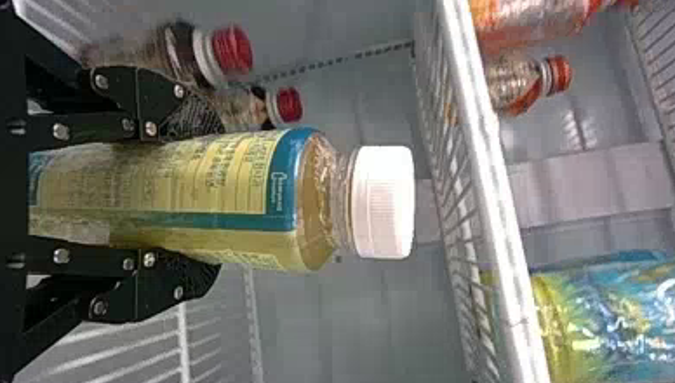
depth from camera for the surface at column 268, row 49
19.8 inches
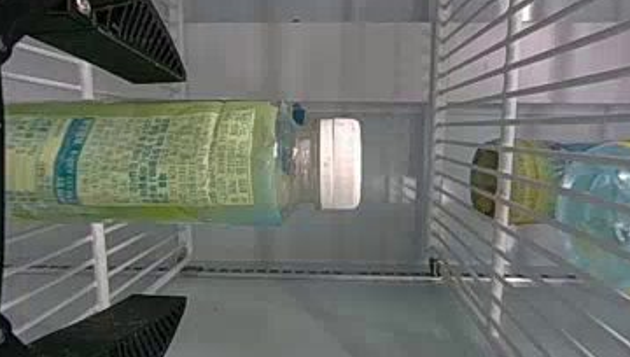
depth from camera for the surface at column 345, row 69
16.2 inches
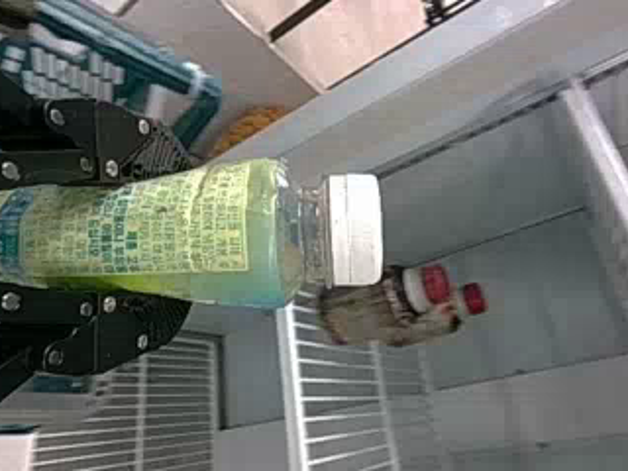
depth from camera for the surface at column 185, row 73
9.0 inches
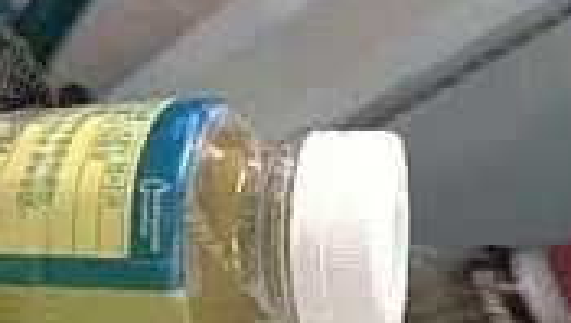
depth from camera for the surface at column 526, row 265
12.9 inches
